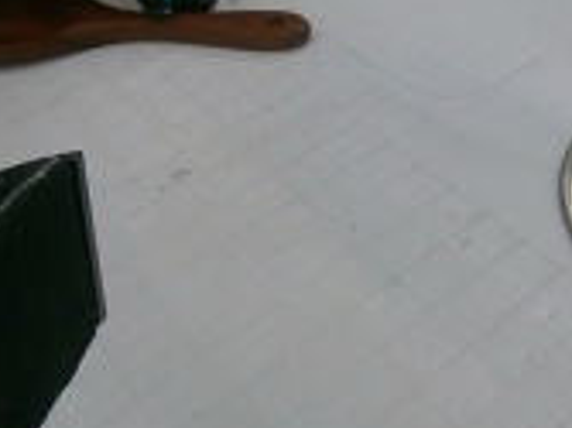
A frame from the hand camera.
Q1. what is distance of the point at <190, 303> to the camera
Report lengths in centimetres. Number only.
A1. 28.0

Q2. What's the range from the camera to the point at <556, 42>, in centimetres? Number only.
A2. 35.8

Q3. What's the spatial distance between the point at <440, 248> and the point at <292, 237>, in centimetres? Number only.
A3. 5.7

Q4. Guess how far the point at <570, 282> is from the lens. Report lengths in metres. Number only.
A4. 0.259

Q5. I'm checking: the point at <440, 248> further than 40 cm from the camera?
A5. no

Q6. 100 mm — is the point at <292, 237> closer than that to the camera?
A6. no

